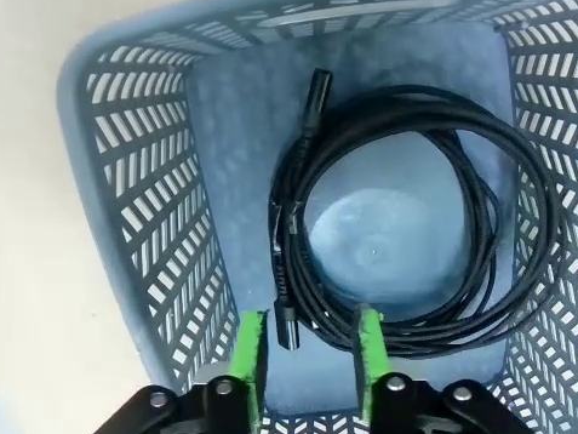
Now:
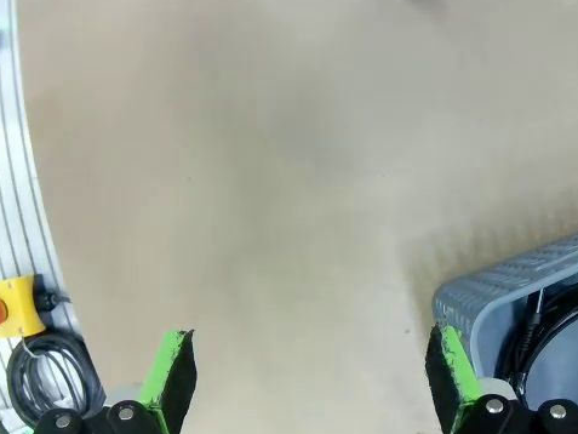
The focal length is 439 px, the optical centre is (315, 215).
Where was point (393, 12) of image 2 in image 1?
out of view
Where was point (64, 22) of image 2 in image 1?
out of view
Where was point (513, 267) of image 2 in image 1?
[275, 32]
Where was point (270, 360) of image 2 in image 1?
[11, 138]
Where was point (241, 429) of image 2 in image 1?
out of view
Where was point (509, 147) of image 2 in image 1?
out of view
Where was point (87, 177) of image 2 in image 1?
out of view
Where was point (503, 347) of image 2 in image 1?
[282, 160]
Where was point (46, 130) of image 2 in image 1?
out of view
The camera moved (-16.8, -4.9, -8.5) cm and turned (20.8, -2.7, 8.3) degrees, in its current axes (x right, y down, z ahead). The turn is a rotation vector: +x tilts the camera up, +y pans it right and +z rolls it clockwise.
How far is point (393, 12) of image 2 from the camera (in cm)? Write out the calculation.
Match in image 1: out of view, so can't triangulate
Depth ≈ 35.0 cm
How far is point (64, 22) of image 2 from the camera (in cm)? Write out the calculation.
Match in image 1: out of view, so can't triangulate
Depth ≈ 35.1 cm
